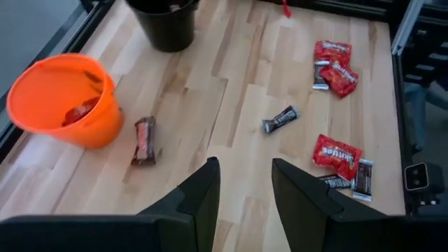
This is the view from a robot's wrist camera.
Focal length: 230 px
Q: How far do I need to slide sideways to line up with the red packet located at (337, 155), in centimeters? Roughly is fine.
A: right 19 cm
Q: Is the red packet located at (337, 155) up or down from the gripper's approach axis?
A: down
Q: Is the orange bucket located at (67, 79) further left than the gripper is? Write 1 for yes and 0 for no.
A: 1
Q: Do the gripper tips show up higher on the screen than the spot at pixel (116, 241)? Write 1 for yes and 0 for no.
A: 1
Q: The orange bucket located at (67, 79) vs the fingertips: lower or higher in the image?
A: higher
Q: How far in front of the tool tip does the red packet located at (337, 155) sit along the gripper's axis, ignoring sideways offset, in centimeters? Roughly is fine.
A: roughly 28 cm
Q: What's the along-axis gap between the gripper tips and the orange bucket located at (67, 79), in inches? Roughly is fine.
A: roughly 13 in
